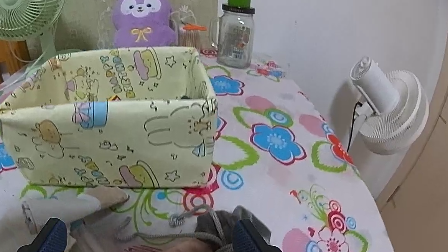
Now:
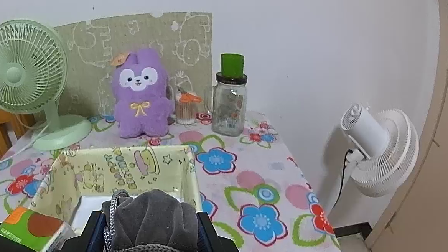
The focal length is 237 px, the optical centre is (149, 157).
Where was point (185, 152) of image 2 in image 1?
[191, 53]
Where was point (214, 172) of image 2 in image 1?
[221, 94]
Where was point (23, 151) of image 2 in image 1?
[15, 83]
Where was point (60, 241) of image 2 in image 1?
moved
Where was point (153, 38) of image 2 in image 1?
out of view
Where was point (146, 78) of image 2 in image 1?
[148, 5]
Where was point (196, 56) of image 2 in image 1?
out of view
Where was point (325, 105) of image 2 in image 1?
[333, 57]
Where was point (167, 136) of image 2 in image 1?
hidden
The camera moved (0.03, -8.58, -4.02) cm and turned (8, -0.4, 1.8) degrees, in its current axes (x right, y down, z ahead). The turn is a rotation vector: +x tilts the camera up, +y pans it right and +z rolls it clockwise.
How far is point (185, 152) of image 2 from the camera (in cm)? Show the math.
Match in image 1: (191, 53)
Lens distortion: too large to triangulate
Estimated depth ≈ 32.8 cm
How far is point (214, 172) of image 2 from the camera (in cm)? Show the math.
Match in image 1: (221, 94)
Lens distortion: too large to triangulate
Estimated depth ≈ 42.8 cm
